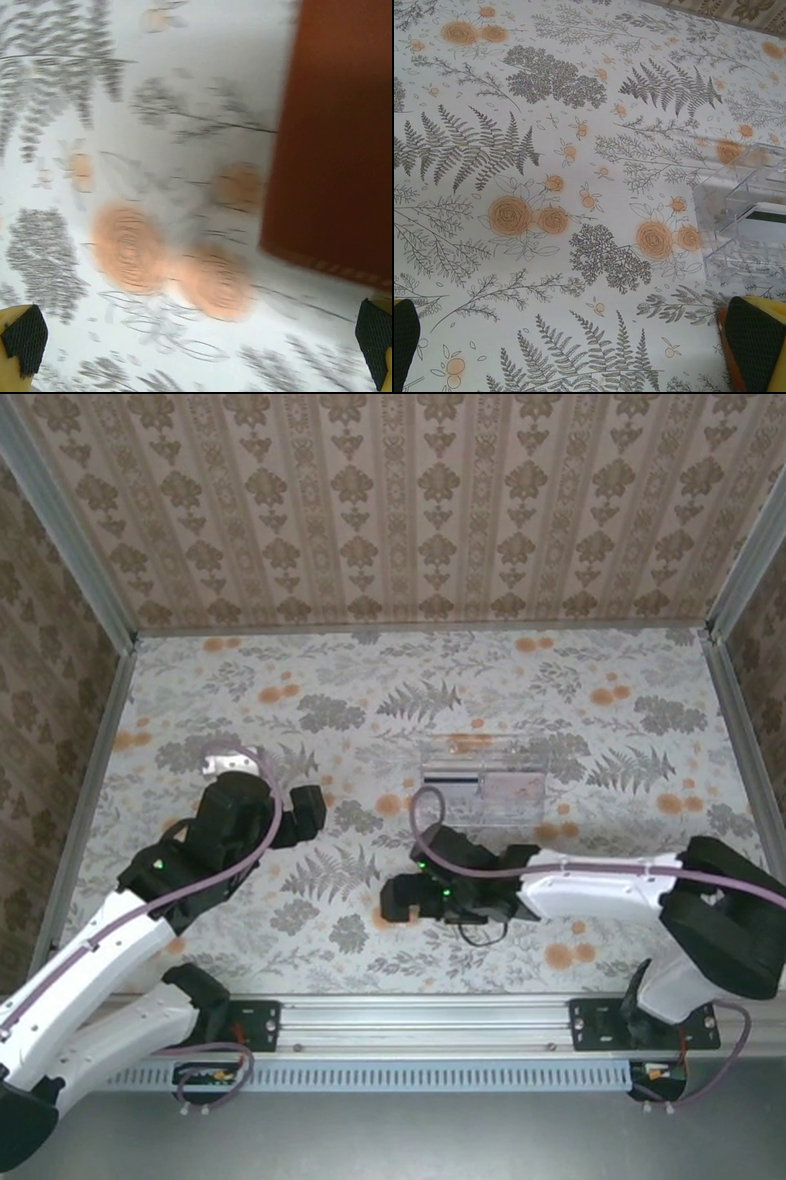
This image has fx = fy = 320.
Is the credit card @ <778, 223> leftward or rightward of the gripper? -> Should be right.
What is the projected distance from the fingertips to the credit card @ <778, 223> along the approach direction (meters)? -> Approximately 0.187 metres.
